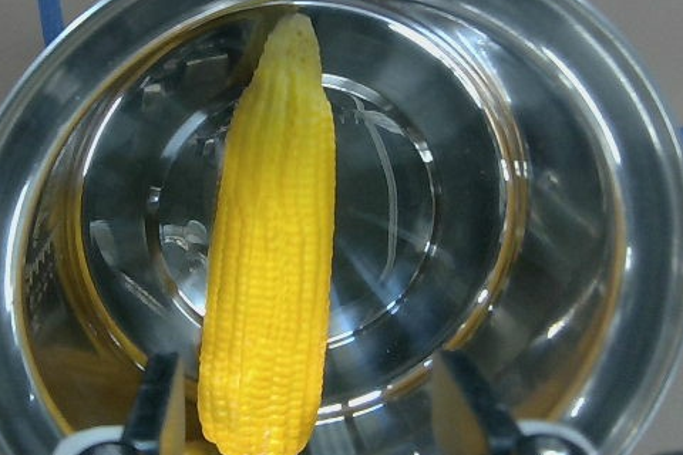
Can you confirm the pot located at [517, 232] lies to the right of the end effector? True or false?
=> true
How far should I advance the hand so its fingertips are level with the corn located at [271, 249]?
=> 8.6 centimeters
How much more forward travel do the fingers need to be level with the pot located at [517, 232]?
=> 11.8 centimeters
